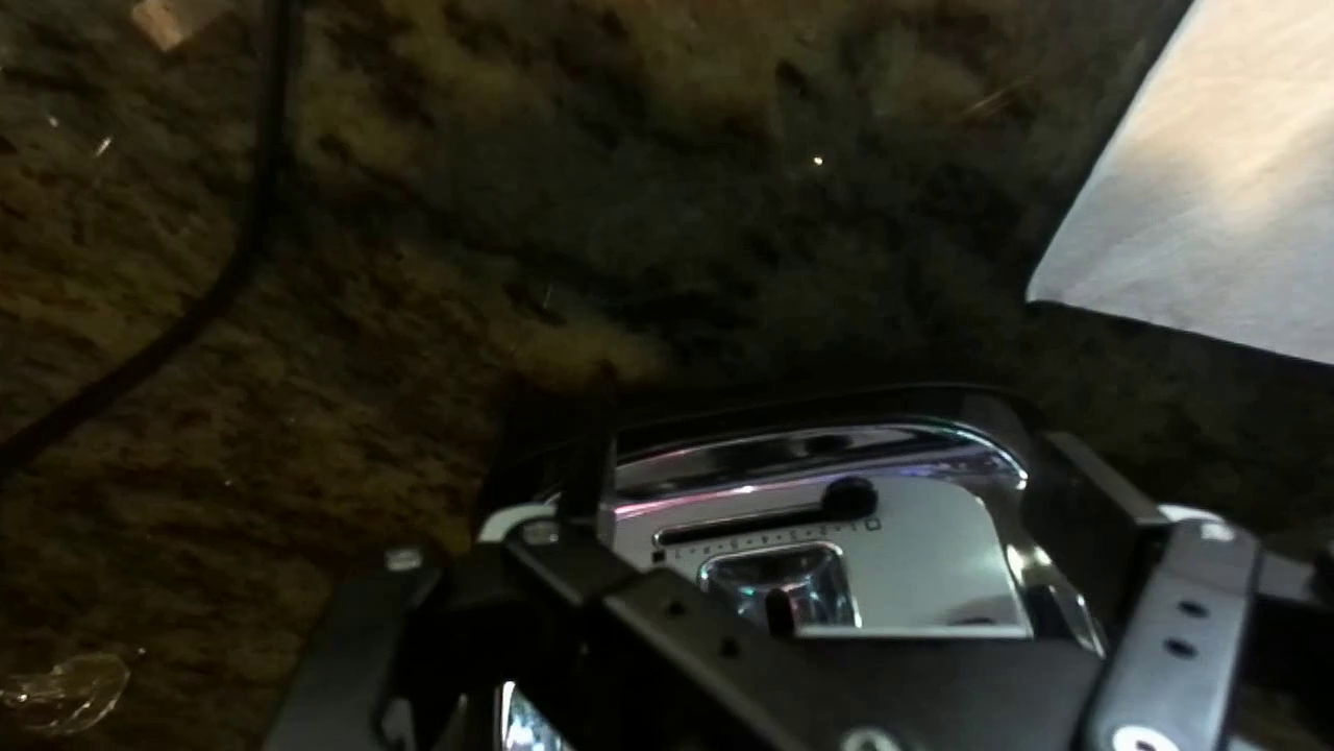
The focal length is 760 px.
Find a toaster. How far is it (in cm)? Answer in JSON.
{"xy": [928, 554], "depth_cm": 18.0}
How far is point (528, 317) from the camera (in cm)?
21.6
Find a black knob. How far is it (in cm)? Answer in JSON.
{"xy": [850, 500], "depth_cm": 19.0}
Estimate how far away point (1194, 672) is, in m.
0.081
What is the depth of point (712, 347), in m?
0.226
